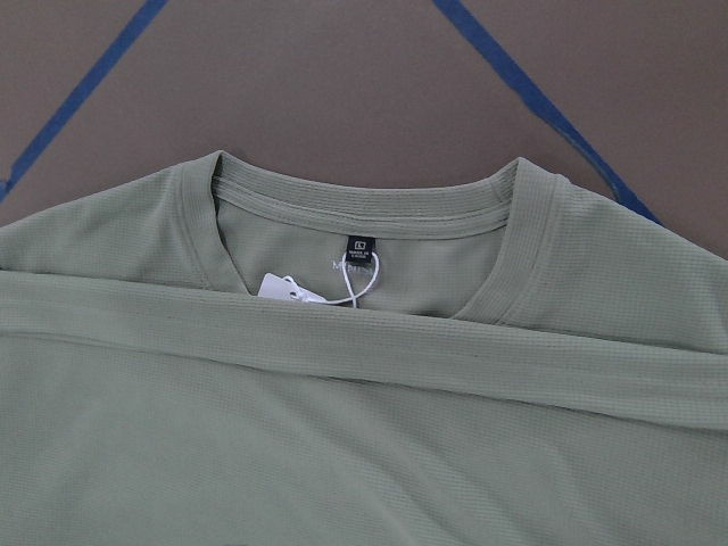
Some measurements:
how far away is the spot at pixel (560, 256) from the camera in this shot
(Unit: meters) 0.270 meters.
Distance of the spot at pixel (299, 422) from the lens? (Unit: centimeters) 30.8 centimeters.
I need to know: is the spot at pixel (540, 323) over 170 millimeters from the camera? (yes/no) Yes.
